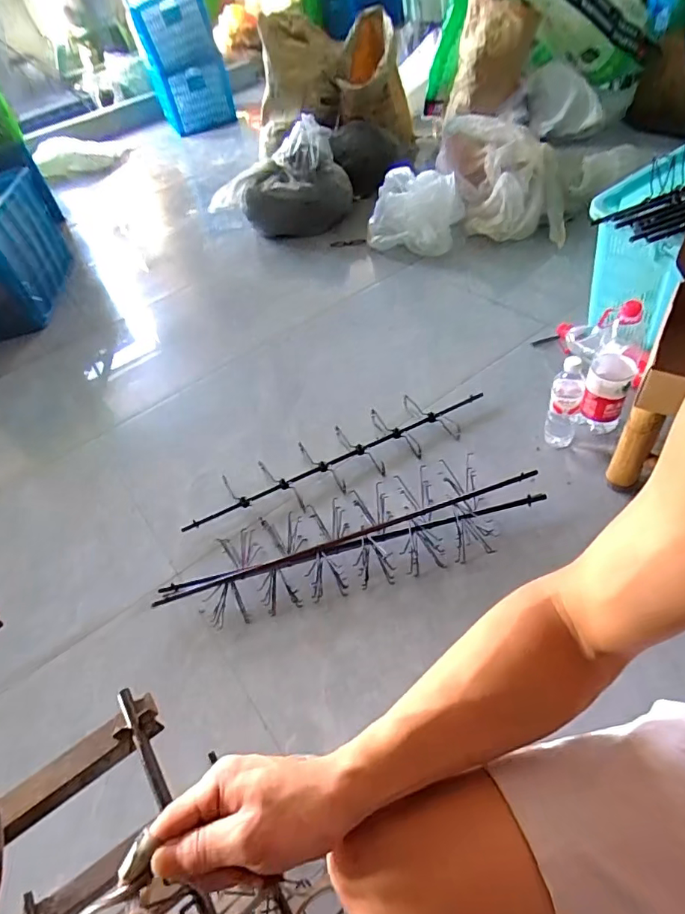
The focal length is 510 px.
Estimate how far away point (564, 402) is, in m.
0.96
